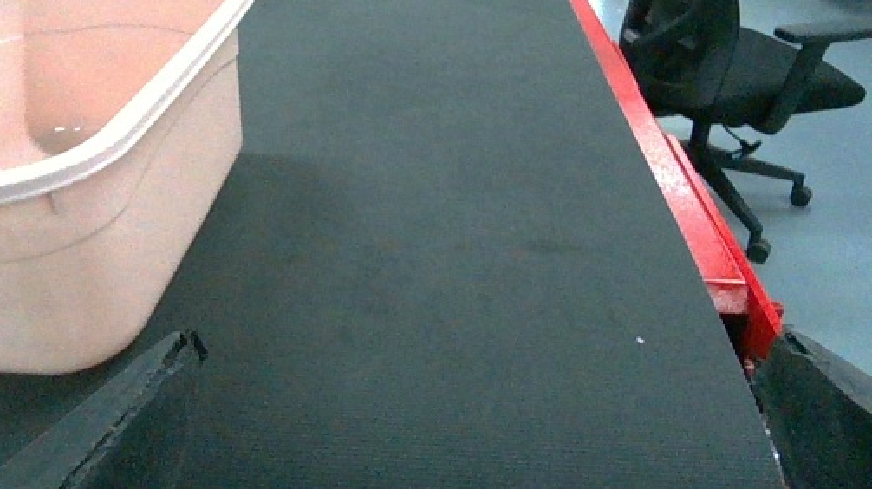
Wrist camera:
**Question:** The pink box at 30,172: nearer than 20 inches to the end effector's fingertips?
**Answer:** Yes

